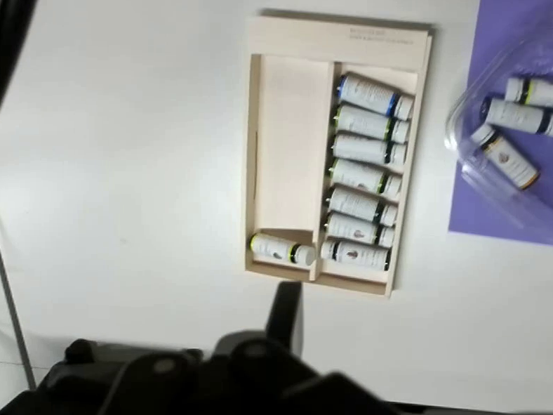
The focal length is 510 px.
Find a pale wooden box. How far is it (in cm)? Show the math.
Position in the image: (306, 39)
Endpoints: (246, 135), (413, 161)
Apparent span = sqrt((413 - 246)^2 + (161 - 135)^2) = 169 px
Actual span ≈ 18.7 cm
Distance from the camera = focal length * actual span / apparent span = 510 * 18.7 / 169 = 56.4 cm
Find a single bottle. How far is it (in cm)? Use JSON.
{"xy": [274, 249], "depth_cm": 58.4}
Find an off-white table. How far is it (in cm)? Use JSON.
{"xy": [162, 172], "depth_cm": 61.8}
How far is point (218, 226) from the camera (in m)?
0.63
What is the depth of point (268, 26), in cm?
52.0
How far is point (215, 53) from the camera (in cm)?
55.8
